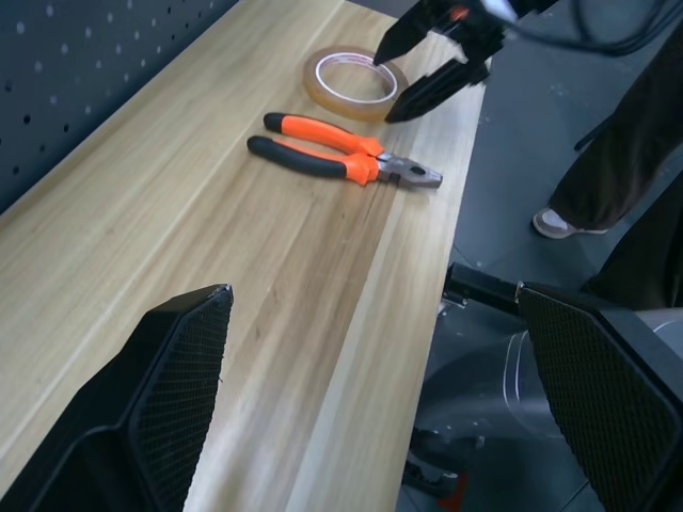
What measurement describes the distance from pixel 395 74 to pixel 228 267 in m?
0.281

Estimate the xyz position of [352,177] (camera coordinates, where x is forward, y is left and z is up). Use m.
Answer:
(0.338, -0.010, 0.064)

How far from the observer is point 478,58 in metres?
0.318

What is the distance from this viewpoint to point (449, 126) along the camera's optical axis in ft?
1.334

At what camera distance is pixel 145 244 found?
10.96 inches

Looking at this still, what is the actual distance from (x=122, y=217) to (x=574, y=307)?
11.21 inches

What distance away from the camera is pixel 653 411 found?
61 millimetres

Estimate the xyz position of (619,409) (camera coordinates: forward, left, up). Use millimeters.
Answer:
(68, -45, -24)

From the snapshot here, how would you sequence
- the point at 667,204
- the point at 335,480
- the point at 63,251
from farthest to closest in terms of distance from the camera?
the point at 667,204 > the point at 63,251 > the point at 335,480

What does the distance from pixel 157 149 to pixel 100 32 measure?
0.087 m

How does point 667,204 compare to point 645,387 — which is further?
point 667,204

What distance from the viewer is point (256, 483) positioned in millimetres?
216

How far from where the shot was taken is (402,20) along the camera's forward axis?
1.210 feet

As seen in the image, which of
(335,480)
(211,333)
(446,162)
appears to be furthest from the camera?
(446,162)

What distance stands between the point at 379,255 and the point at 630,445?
0.805 feet

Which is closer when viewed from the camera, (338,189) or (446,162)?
(338,189)

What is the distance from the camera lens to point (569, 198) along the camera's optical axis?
3.921 ft

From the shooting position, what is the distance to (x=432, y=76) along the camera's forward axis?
12.89 inches

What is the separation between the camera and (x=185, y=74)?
38.1 cm

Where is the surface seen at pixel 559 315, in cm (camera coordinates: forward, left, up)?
(8.6, -4.5, -1.2)

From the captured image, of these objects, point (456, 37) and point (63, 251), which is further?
point (456, 37)

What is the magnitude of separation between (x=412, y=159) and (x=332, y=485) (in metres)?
0.264

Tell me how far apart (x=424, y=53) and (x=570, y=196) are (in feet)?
2.993
